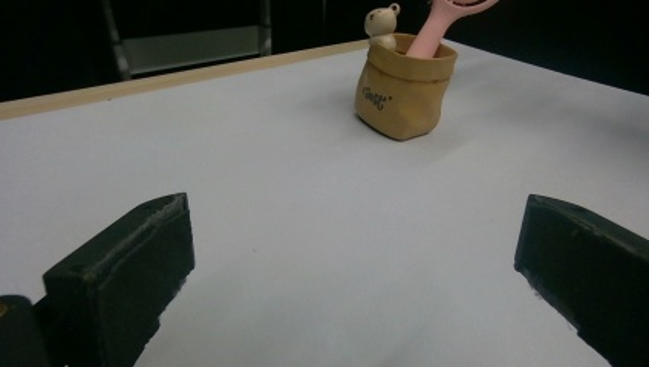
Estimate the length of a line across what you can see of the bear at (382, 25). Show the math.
True span ≈ 2.6 cm
Endpoints: (364, 24), (395, 26)
Span in pixels = √((395 - 364)² + (26 - 24)²) = 31 px
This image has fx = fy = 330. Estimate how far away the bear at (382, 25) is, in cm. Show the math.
Distance from the camera = focal length × true span / span in pixels = 330 × 2.6 / 31 = 27.7 cm
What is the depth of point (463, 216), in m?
0.237
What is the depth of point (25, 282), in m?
0.165
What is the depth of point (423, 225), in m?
0.226
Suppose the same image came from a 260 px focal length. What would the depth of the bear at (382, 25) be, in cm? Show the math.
Distance from the camera = focal length × true span / span in pixels = 260 × 2.6 / 31 = 21.8 cm
